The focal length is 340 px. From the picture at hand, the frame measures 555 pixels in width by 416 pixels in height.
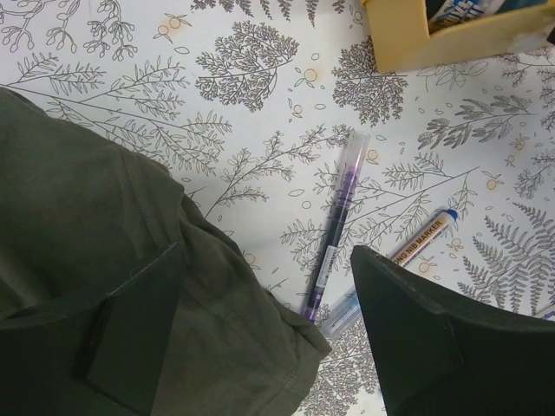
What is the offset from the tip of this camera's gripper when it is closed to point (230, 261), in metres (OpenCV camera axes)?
(-0.022, 0.011, 0.050)

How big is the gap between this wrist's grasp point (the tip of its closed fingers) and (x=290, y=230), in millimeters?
92

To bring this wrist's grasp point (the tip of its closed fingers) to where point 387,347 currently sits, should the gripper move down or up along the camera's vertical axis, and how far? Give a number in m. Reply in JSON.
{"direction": "down", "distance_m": 0.025}

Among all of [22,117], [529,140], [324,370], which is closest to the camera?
[22,117]

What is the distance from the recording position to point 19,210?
6.89 inches

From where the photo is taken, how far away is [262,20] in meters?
0.229

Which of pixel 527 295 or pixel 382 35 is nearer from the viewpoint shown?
pixel 382 35

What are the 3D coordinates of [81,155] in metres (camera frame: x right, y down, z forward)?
(-0.098, -0.029, 0.175)

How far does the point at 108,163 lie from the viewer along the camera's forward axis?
6.99 inches

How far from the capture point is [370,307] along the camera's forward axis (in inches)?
4.86

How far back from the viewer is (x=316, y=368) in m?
0.217

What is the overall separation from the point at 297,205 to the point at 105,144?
126 mm

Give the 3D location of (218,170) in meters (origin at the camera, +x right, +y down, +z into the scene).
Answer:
(-0.035, -0.027, 0.228)

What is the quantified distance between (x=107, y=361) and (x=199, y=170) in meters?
0.158

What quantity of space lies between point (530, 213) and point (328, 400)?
224 mm

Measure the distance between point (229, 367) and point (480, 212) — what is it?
0.225 metres

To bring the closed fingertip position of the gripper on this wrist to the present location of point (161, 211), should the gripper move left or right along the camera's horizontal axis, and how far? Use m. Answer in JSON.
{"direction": "left", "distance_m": 0.056}

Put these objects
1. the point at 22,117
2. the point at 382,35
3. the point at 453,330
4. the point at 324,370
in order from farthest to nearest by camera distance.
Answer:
the point at 324,370
the point at 382,35
the point at 22,117
the point at 453,330

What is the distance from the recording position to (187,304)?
0.613ft

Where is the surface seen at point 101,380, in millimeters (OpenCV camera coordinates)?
(-39, 39, 78)

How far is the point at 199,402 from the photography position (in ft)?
0.649

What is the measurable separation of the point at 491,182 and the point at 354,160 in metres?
0.125

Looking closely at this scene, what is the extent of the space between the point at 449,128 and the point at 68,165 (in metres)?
0.262

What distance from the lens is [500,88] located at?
26.9cm

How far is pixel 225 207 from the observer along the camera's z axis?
230 millimetres

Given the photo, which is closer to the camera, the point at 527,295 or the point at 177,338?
the point at 177,338

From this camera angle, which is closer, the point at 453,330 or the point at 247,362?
the point at 453,330
